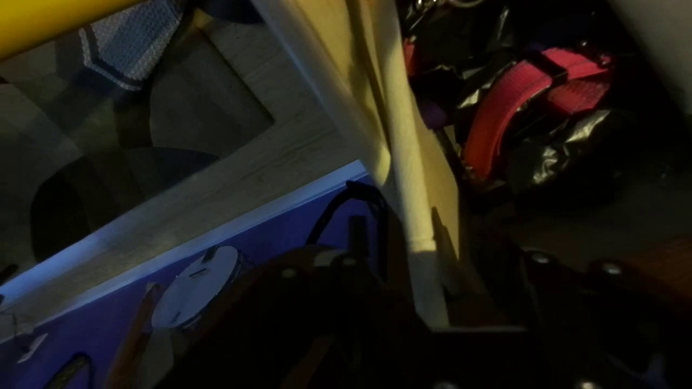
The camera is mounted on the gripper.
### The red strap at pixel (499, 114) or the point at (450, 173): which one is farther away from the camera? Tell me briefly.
My answer is the point at (450, 173).

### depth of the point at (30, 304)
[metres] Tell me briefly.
I'd say 2.0 m.

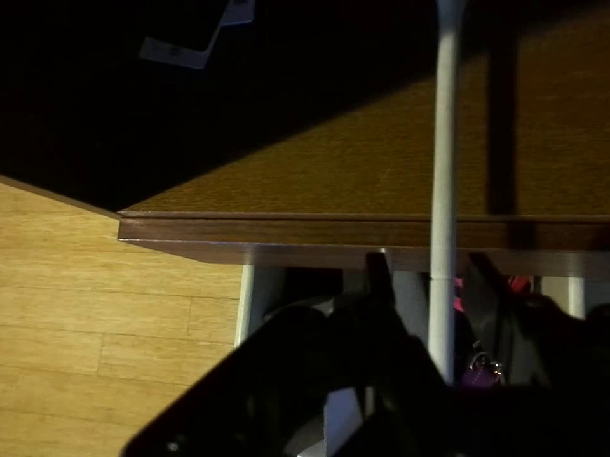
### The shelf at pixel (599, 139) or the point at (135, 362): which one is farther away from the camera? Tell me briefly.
My answer is the point at (135, 362).

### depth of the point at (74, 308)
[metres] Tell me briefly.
I'd say 1.6 m.

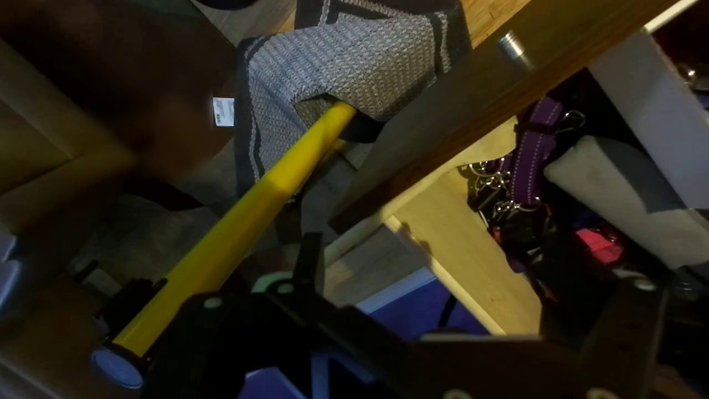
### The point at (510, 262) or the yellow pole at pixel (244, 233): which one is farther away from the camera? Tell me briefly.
My answer is the yellow pole at pixel (244, 233).

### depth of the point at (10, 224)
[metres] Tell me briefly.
I'd say 1.1 m.

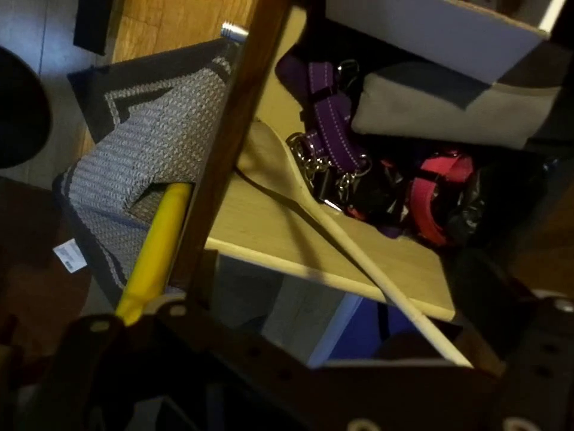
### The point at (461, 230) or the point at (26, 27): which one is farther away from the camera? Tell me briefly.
My answer is the point at (26, 27).

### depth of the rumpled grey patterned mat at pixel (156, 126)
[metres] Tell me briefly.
I'd say 1.1 m.

